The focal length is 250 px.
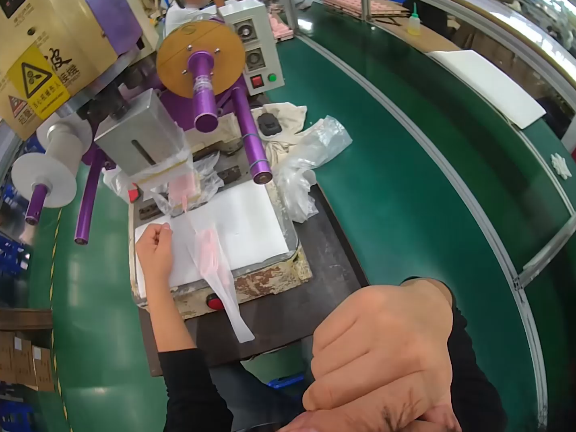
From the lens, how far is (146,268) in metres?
0.415

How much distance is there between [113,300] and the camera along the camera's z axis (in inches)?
72.48

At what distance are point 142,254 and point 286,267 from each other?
11.11 inches

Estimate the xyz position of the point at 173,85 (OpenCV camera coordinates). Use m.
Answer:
(-0.189, -0.219, 0.342)

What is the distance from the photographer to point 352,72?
28.59 inches

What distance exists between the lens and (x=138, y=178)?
419 mm

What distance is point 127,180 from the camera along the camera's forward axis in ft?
1.372

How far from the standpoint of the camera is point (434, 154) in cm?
53.3

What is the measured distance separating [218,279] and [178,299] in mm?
120

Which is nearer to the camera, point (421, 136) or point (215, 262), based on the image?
point (215, 262)

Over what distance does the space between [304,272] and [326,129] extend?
1.028ft

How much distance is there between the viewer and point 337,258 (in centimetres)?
53.2

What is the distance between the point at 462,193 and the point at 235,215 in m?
0.526

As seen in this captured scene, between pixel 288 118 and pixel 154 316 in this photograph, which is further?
pixel 288 118

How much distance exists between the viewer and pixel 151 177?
427 mm

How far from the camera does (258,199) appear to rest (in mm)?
514

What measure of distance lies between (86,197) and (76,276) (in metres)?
1.976

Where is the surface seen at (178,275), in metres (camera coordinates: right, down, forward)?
(-0.224, 0.125, 0.468)

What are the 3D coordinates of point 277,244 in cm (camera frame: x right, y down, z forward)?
(-2.0, 5.3, 47.1)

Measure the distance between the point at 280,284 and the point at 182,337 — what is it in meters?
0.227
